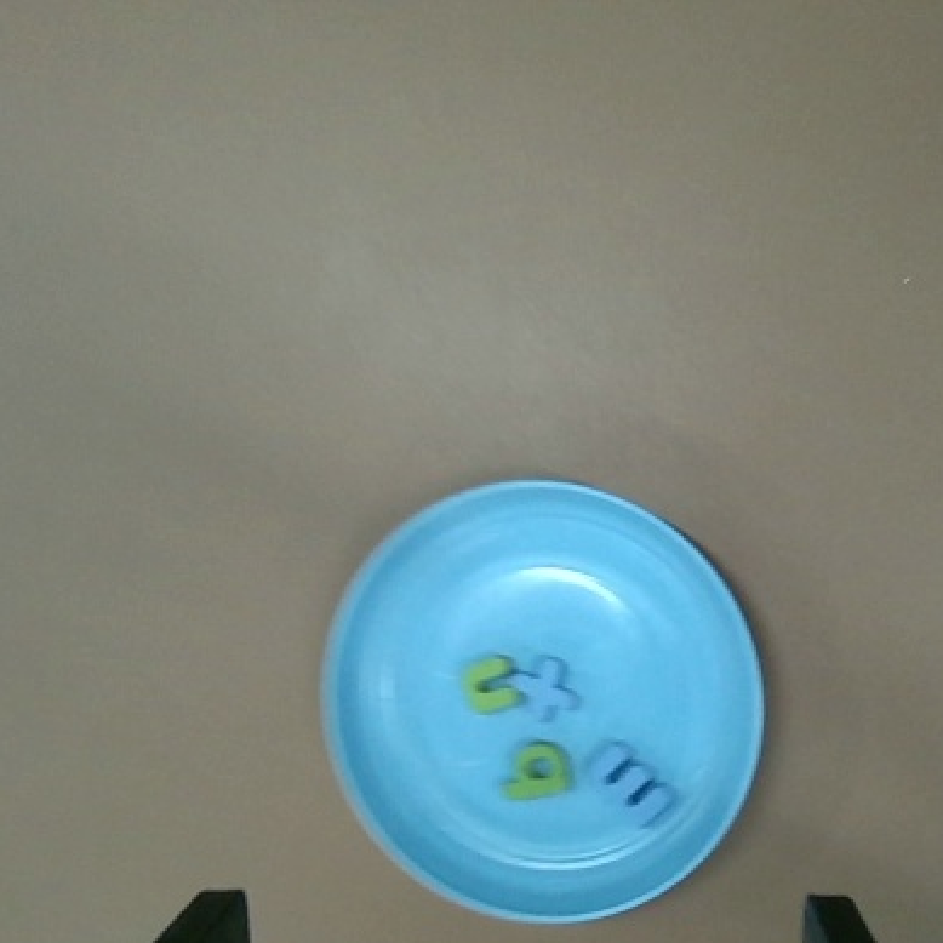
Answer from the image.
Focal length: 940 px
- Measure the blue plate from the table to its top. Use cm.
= 1.9
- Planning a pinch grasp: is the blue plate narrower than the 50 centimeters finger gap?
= Yes
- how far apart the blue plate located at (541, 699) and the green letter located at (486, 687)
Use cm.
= 2.9
